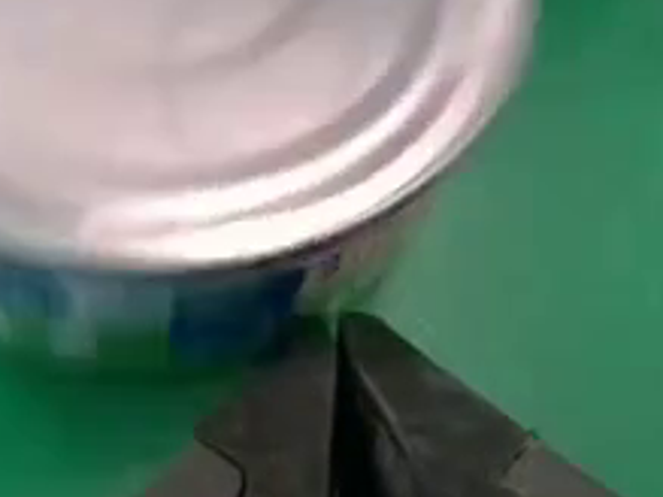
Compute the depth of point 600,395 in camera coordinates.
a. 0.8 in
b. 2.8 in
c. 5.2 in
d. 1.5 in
c.
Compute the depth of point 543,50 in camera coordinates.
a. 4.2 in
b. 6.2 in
b.
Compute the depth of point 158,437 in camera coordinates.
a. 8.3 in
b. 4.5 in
b.
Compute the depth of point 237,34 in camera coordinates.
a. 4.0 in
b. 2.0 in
a.
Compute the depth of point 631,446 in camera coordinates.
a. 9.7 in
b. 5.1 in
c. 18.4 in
b.
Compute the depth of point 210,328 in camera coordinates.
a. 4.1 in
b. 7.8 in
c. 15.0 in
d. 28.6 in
a.
